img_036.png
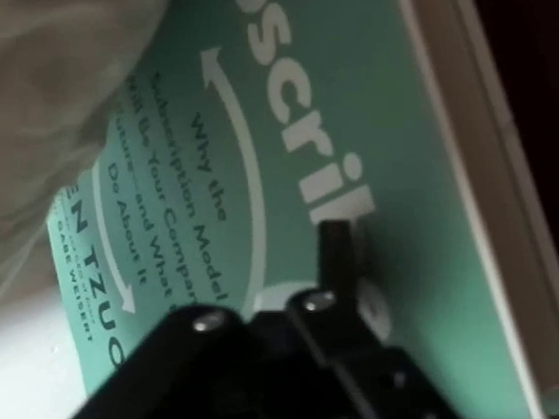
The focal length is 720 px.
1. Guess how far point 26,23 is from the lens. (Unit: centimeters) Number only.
15.1
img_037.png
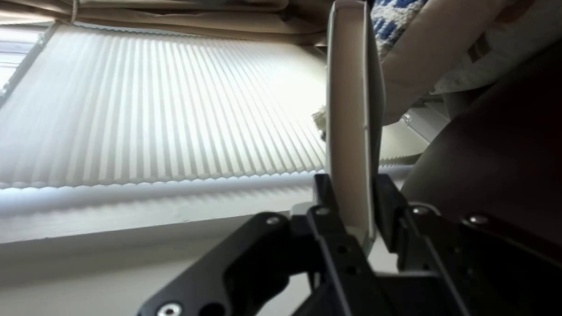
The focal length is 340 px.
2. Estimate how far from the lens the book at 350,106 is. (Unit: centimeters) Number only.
17.9
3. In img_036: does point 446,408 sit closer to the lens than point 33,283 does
Yes.
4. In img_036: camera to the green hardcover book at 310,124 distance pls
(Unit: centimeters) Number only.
17.1
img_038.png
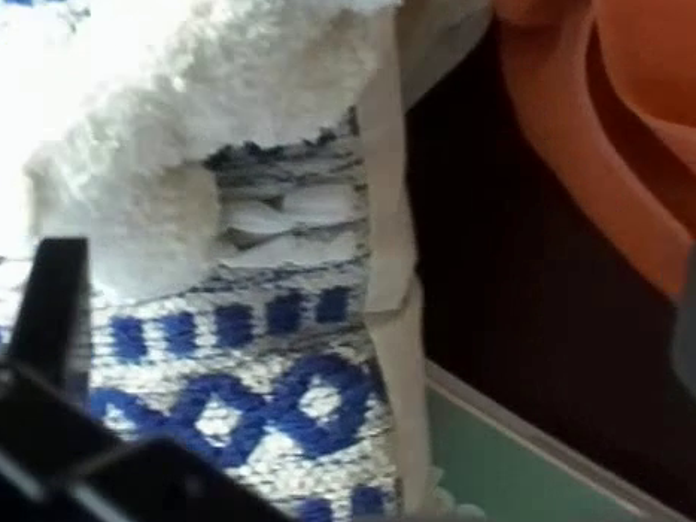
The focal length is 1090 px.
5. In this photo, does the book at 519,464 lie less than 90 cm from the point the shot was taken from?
Yes.
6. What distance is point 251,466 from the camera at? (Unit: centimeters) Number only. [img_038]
41.6
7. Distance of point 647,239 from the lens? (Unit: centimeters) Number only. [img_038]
46.6
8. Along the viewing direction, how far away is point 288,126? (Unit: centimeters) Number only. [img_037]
82.6
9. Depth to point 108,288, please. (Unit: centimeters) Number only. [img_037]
47.8
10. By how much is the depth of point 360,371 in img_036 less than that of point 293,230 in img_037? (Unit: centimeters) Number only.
2.5
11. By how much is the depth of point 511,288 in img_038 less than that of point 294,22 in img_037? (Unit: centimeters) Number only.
78.5
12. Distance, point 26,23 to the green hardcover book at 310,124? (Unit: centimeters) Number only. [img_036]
6.6
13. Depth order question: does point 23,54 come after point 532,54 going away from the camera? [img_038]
No.
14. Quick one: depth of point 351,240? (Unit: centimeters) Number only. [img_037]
10.1
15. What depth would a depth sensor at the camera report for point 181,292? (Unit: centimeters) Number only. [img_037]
8.7
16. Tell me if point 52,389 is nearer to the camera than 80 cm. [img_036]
Yes.
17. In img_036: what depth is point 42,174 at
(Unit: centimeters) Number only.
17.6
